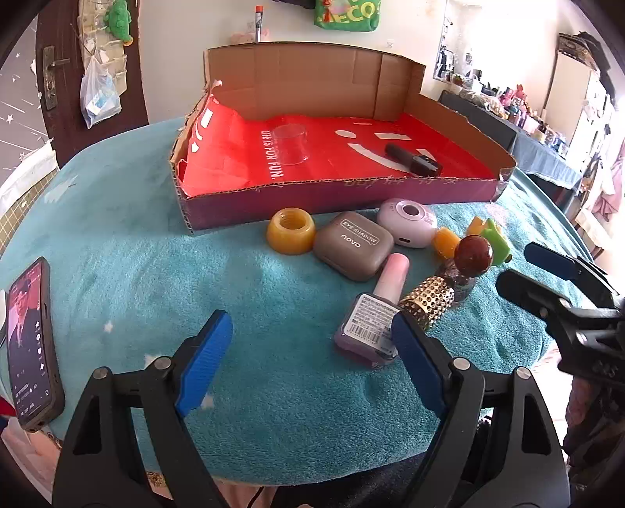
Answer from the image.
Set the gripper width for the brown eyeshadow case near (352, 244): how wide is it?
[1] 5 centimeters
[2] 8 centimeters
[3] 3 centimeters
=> 1
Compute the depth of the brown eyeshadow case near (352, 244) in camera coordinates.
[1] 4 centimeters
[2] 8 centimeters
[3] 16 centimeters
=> 3
